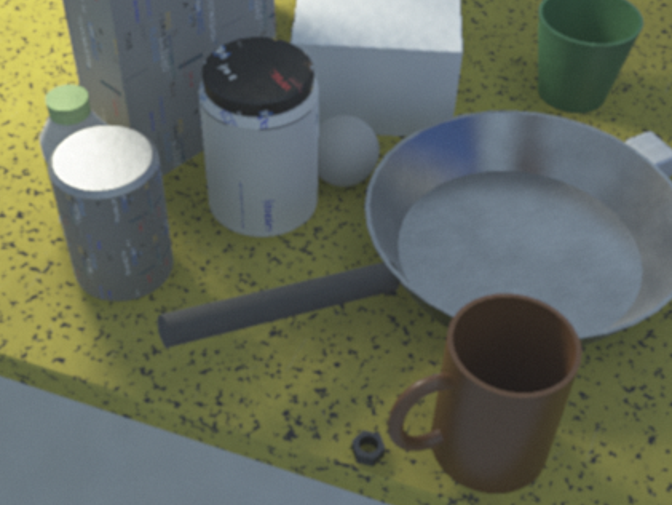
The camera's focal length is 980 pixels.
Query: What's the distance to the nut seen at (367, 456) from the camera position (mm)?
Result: 620
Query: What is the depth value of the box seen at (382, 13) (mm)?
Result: 827
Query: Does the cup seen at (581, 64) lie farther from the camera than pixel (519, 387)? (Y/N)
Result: Y
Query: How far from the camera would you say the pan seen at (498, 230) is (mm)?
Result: 773
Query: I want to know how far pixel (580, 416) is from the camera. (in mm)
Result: 658
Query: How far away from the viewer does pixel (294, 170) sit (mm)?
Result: 723
